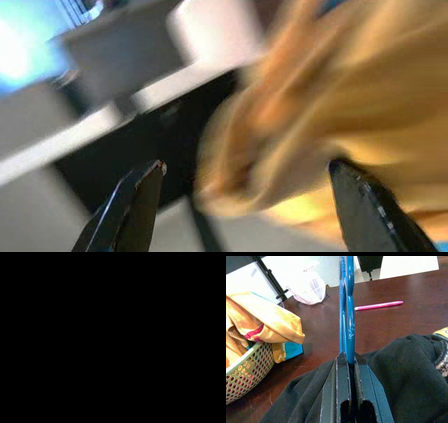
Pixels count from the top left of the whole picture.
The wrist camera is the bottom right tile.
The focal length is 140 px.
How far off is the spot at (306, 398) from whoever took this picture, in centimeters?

18.0

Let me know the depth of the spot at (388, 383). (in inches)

5.5

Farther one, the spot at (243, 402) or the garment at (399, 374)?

spot at (243, 402)

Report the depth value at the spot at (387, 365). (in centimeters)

14.8

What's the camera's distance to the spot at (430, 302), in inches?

13.5

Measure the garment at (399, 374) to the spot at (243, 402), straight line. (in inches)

13.5

